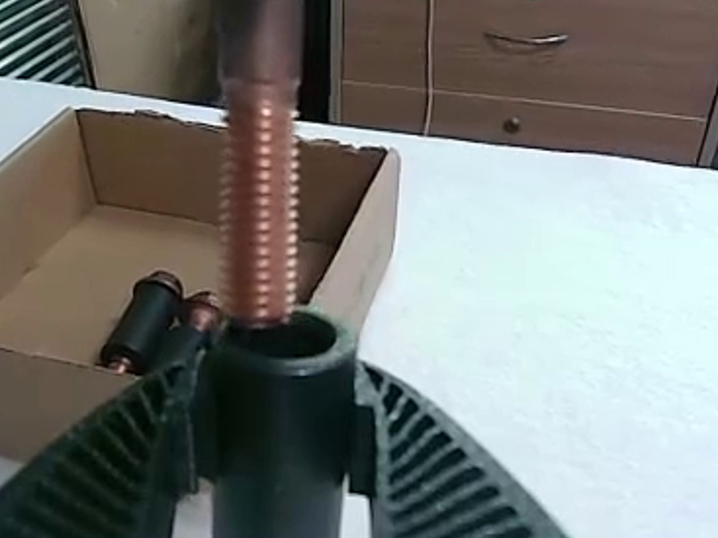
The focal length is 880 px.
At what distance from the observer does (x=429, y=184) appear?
1.462ft

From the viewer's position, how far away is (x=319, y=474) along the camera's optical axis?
5.08 inches

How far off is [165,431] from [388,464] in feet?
0.098

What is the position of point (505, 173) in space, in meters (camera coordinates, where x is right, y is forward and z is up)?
(0.075, 0.457, 0.049)

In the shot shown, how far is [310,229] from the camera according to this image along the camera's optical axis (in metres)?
0.390

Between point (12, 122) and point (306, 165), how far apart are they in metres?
0.207

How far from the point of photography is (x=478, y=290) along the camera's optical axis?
0.375 meters

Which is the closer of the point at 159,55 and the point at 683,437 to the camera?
the point at 683,437

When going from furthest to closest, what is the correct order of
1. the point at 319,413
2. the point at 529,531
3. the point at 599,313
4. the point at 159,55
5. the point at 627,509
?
the point at 159,55 → the point at 599,313 → the point at 627,509 → the point at 319,413 → the point at 529,531

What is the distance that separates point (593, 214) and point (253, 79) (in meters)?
0.338

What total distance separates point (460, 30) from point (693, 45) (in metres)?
0.404

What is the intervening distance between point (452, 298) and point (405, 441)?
254mm

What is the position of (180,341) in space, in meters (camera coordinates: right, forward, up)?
(-0.063, 0.311, -0.026)

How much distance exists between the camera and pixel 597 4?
1565 mm

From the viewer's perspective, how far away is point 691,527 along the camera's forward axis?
10.99 inches

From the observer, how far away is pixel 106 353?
0.309m

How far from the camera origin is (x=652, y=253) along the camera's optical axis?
15.80 inches

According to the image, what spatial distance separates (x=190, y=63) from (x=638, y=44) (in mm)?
913

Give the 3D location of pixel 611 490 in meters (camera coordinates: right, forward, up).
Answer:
(0.080, 0.290, -0.071)

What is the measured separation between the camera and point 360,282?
0.333 metres

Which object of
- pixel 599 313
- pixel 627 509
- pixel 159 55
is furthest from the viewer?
pixel 159 55

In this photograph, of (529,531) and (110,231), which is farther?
(110,231)

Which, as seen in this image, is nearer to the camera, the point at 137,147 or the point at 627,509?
the point at 627,509
